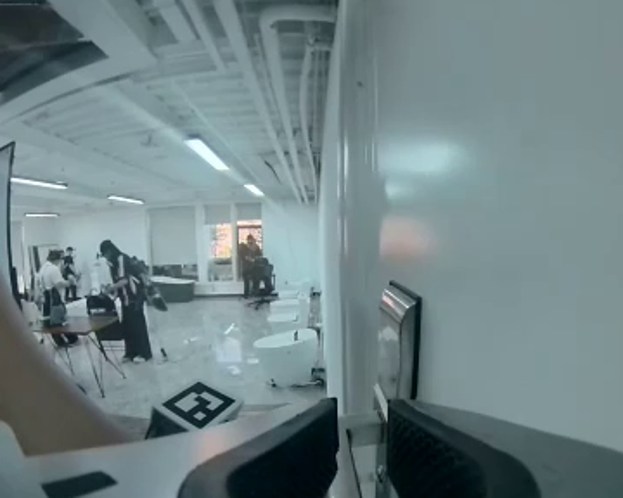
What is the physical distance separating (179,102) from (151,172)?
1703mm

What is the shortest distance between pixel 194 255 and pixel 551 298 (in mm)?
4763

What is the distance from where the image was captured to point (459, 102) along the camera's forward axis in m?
0.106

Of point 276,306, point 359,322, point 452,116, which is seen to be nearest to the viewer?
point 452,116

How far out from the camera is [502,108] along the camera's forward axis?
0.248ft

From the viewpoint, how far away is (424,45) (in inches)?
5.47

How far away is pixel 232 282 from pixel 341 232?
4.381m

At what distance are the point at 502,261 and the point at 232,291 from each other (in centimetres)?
471.7

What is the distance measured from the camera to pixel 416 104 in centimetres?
16.1

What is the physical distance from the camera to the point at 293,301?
399.0 centimetres

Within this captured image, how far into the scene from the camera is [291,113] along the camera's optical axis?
86.04 inches

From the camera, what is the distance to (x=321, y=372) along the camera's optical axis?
2.663 metres

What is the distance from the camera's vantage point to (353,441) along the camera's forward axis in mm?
183

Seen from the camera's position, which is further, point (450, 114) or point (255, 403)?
point (255, 403)

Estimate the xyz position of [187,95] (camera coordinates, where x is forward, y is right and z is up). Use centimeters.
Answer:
(205.2, -107.9, 129.7)

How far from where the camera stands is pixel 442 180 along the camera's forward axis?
0.129 m

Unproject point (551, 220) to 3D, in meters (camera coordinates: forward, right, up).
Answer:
(0.057, 0.068, 0.010)

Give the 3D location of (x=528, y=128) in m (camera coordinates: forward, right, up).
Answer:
(0.063, 0.068, 0.041)

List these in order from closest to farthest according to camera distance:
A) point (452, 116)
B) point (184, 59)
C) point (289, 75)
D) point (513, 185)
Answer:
point (513, 185) < point (452, 116) < point (184, 59) < point (289, 75)

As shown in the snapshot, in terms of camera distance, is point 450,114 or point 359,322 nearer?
point 450,114

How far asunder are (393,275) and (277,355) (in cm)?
257.3

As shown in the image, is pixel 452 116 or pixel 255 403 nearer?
pixel 452 116

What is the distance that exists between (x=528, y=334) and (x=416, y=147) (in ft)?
0.465
